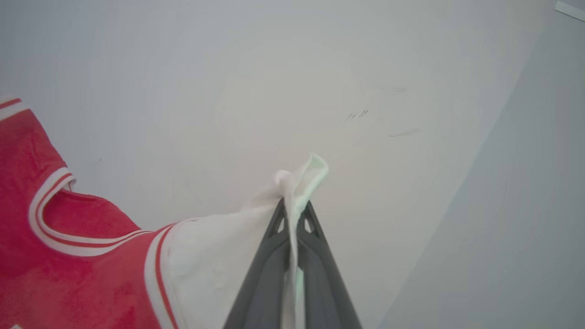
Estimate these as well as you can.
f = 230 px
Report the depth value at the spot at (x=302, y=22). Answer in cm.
It's roughly 37.9 cm from the lens.
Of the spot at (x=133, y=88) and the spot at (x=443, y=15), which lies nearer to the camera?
The spot at (x=443, y=15), it seems.
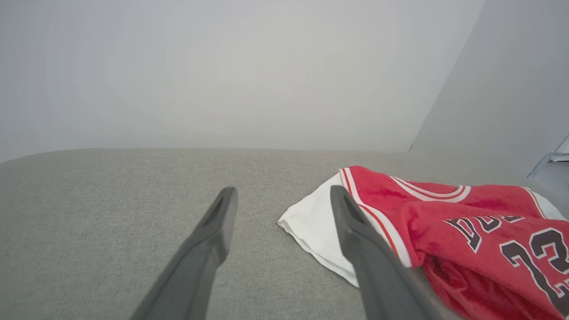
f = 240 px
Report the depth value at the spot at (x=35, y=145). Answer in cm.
It's roughly 49.6 cm from the lens.
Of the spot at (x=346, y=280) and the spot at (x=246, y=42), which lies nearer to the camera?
The spot at (x=346, y=280), it seems.
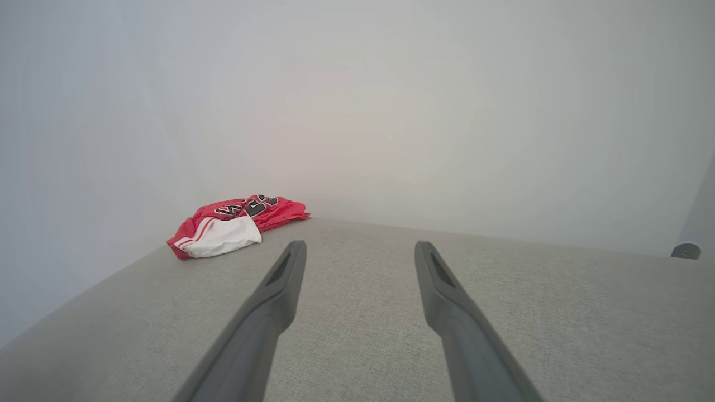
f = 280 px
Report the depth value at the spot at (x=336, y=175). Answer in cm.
It's roughly 70.5 cm from the lens.
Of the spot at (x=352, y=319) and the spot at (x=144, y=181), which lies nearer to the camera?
The spot at (x=352, y=319), it seems.
